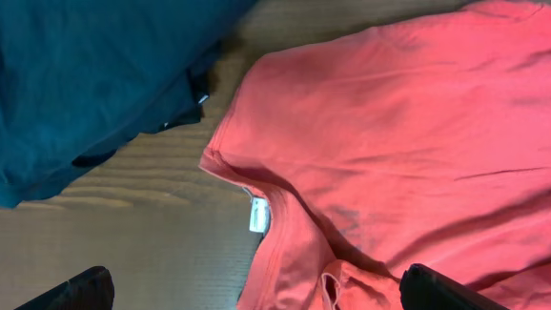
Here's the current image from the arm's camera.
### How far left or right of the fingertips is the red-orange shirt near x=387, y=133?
Right by 117 millimeters.

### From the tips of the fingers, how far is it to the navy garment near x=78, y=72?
201 millimeters.

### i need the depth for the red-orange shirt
277 millimeters.

